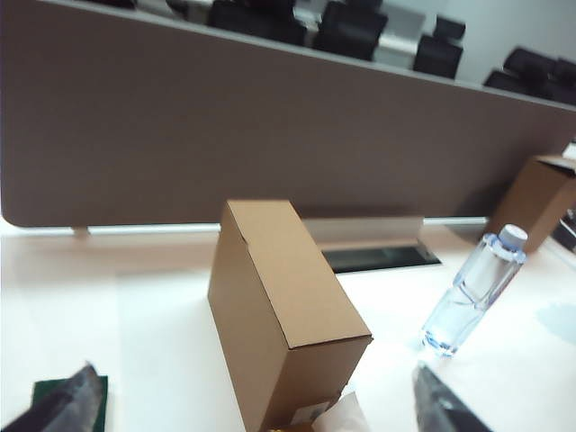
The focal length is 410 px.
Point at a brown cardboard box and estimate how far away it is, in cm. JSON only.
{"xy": [278, 315], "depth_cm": 38.7}
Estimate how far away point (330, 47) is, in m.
2.450
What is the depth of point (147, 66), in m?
0.523
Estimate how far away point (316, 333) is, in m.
0.381
